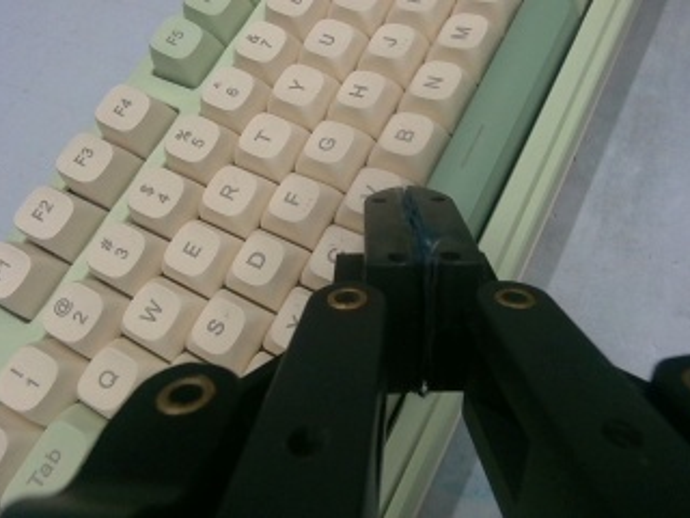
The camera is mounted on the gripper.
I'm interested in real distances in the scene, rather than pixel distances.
The distance separating the spot at column 371, row 216 and the spot at column 244, row 206 is roughly two inches.
The scene depth at the spot at column 244, row 206 is five inches.
In this image, the depth of the spot at column 100, row 348 is roughly five inches.
Seen from the camera, the spot at column 188, row 143 lies at a depth of five inches.
